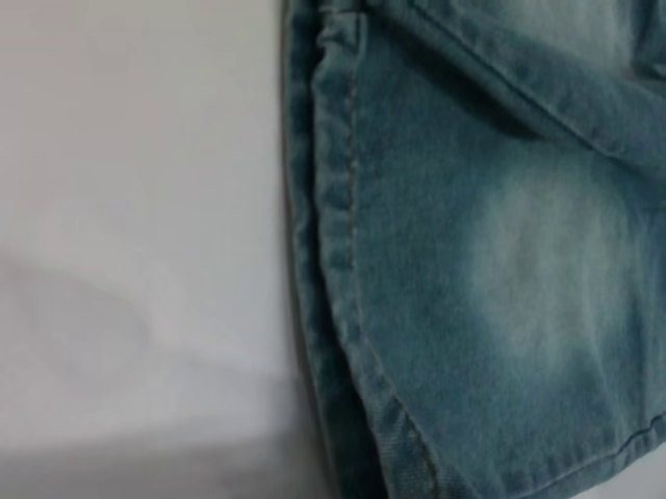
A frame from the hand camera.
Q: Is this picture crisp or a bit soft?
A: A bit soft and blurry
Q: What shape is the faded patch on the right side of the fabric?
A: It is a roughly oval blotch with soft, blurred edges.
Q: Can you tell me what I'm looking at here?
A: A close-up of a blue denim garment with faded patches and stitched edges, lying on a pale, whitish surface.
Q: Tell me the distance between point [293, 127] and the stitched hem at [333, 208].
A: About 0.026 meters
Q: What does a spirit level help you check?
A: Whether a surface is level or plumb
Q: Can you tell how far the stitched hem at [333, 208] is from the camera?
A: About 0.184 meters
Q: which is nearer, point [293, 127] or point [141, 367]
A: Point [141, 367]
